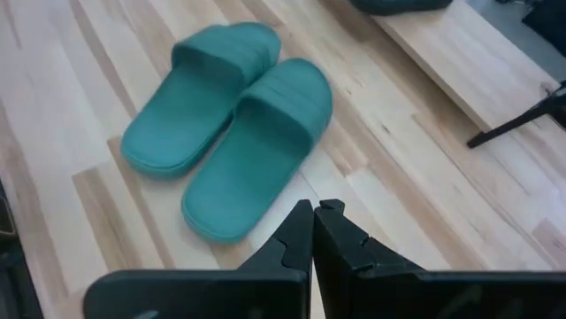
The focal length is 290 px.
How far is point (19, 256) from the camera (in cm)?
25.7
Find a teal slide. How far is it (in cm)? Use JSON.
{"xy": [284, 109], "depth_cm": 30.2}
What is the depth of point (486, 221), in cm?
36.7
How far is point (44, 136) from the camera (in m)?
0.312
